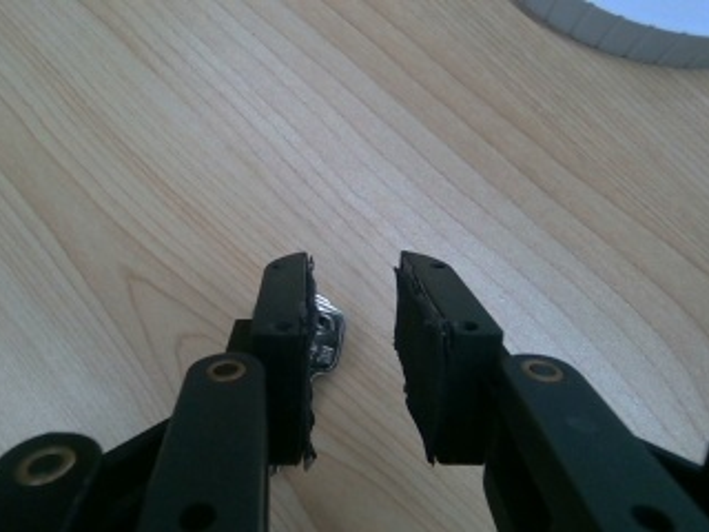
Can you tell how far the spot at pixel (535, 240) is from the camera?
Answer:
Approximately 16.4 centimetres
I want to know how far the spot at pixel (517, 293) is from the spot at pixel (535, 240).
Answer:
Approximately 1.9 centimetres
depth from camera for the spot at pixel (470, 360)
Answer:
Approximately 7.6 centimetres
